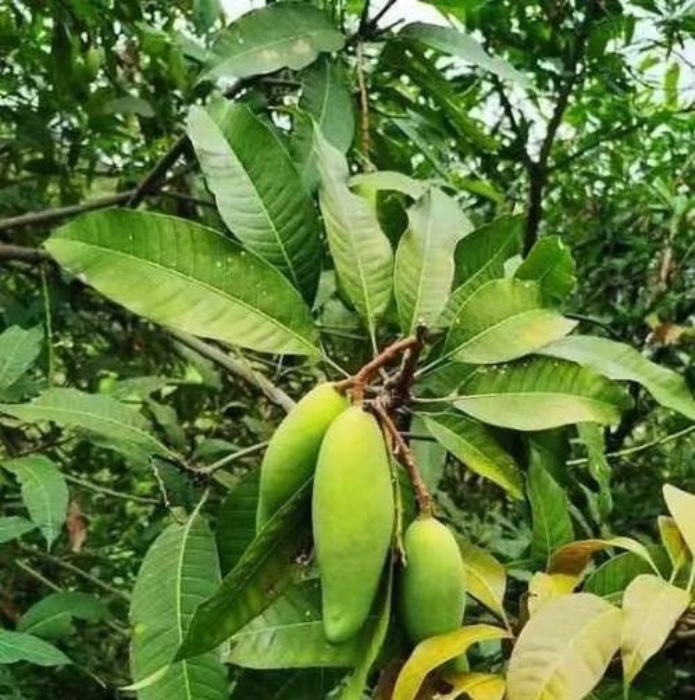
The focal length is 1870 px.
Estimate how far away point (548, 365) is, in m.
1.278
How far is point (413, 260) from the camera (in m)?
1.280
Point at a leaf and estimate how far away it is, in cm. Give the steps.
Position in the image: (185, 279)
Endpoints: (60, 229), (316, 332)
Apparent size = √((316 − 60)² + (332 − 229)²) = 276 px
Physical size ≈ 17.8 cm
Distance from the camera = focal length × physical size ÷ apparent size = 1870 × 17.8 ÷ 276 = 120.6 cm
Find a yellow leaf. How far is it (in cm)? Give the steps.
Position in the image: (648, 620)
Endpoints: (626, 684), (662, 579)
Apparent size = √((662 − 626)² + (684 − 579)²) = 111 px
Physical size ≈ 6.5 cm
Distance from the camera = focal length × physical size ÷ apparent size = 1870 × 6.5 ÷ 111 = 109.5 cm
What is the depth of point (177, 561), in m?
1.309
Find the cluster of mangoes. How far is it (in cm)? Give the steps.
Position in the image: (357, 517)
Endpoints: (293, 409), (430, 634)
Apparent size = √((430 − 293)² + (634 − 409)²) = 263 px
Physical size ≈ 15.0 cm
Distance from the camera = focal length × physical size ÷ apparent size = 1870 × 15.0 ÷ 263 = 106.7 cm
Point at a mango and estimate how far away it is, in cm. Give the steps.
Position in the image: (350, 521)
Endpoints: (342, 640), (356, 407)
Apparent size = √((356 − 342)² + (640 − 407)²) = 233 px
Physical size ≈ 13.2 cm
Distance from the camera = focal length × physical size ÷ apparent size = 1870 × 13.2 ÷ 233 = 105.9 cm
